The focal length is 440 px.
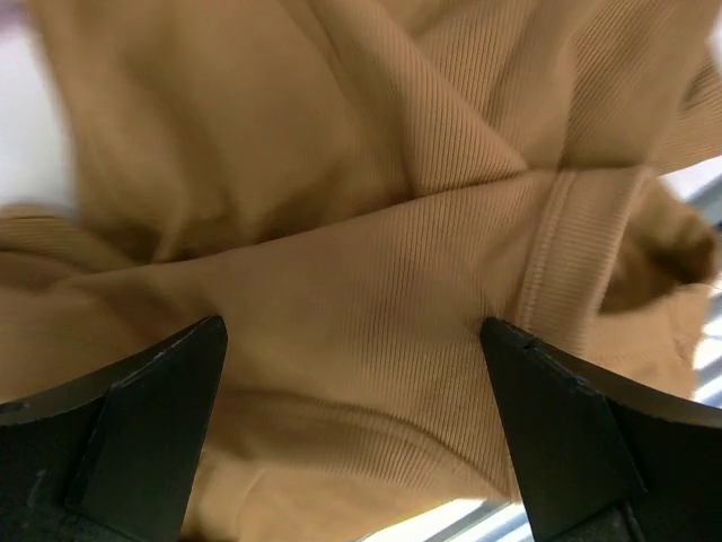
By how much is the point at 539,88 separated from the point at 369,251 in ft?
0.254

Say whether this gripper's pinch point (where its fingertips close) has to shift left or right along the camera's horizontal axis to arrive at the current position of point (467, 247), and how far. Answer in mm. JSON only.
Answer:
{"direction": "right", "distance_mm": 36}

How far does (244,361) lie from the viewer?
0.156m

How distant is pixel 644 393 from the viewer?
0.086m

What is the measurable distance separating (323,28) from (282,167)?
4.7 centimetres

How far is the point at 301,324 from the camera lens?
0.489ft

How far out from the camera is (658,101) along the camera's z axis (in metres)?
0.150

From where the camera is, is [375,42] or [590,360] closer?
[375,42]

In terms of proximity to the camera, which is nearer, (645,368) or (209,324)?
(209,324)

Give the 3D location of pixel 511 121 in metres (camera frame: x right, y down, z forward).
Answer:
(0.050, -0.051, 0.146)

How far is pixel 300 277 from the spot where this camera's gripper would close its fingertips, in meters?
0.027

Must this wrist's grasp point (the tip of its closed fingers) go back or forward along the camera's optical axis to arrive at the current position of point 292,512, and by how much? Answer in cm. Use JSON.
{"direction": "forward", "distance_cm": 4.9}

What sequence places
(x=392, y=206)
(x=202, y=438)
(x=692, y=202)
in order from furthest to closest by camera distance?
(x=692, y=202) → (x=392, y=206) → (x=202, y=438)

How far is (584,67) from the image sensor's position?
0.146 metres

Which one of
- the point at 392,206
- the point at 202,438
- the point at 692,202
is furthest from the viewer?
the point at 692,202

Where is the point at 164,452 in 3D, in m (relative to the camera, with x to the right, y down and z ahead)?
(-0.048, 0.043, 0.105)

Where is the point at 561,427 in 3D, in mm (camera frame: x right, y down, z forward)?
(44, 34, 97)

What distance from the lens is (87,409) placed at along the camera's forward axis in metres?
0.077

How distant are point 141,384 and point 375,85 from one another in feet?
0.357

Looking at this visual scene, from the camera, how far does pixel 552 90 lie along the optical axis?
5.70 inches

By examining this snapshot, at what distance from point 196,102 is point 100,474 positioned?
12.1 centimetres

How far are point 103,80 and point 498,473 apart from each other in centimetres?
18.7

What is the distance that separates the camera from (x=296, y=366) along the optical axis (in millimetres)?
153

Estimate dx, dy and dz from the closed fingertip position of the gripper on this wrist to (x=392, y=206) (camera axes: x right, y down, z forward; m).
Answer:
(0.012, -0.043, 0.001)

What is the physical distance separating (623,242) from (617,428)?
0.375 feet

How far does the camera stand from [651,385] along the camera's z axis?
0.168 m

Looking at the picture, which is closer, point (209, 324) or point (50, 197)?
point (209, 324)
